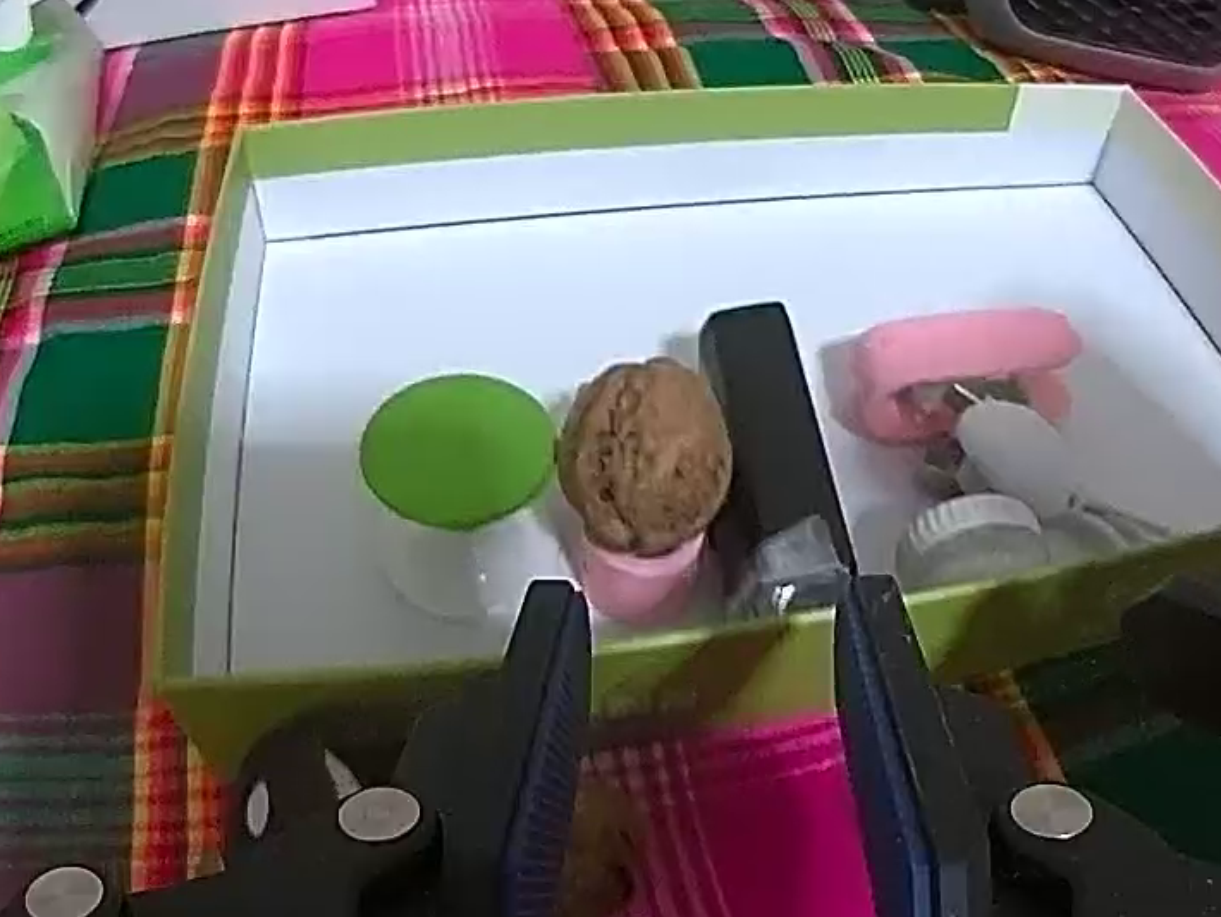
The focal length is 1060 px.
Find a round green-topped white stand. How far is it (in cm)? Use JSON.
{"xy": [449, 458], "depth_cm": 17.2}
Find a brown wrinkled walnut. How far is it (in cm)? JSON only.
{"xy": [644, 455], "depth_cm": 16.0}
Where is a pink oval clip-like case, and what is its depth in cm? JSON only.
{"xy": [970, 369], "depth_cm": 21.2}
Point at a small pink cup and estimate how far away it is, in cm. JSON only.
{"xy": [644, 575], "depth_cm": 17.3}
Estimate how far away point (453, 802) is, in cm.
8.0
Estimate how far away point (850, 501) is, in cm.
21.1
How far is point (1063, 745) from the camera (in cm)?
17.3
